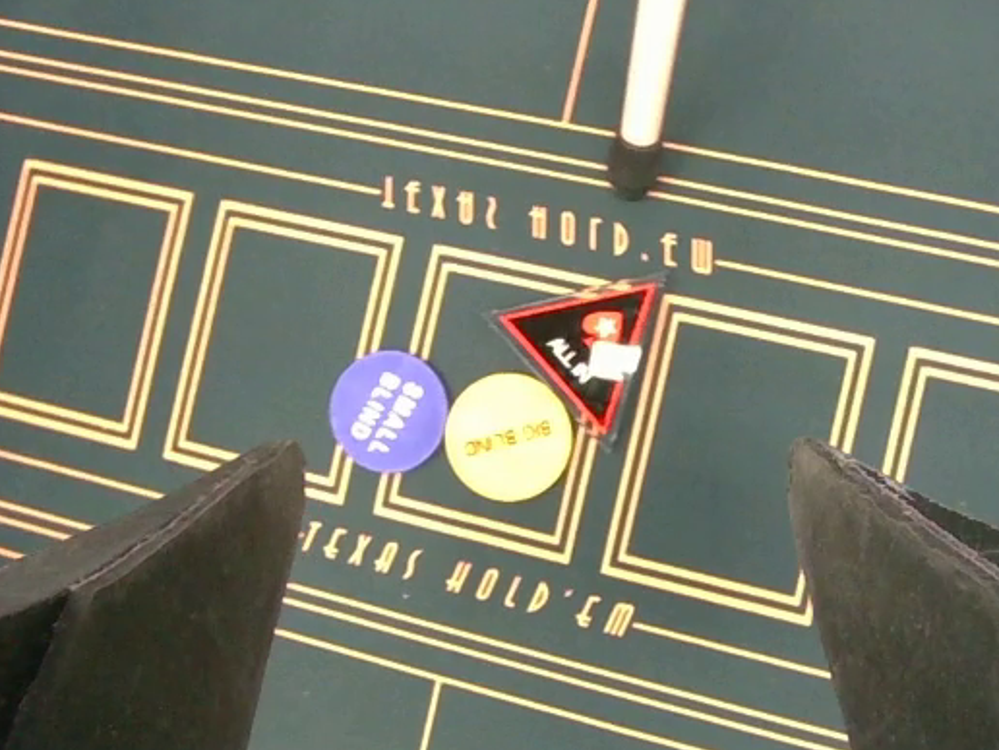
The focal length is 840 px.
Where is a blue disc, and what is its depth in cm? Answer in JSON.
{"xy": [388, 409], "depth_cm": 32.7}
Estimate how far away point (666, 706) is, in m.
0.313
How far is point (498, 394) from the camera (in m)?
0.321
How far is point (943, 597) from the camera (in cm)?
9.2
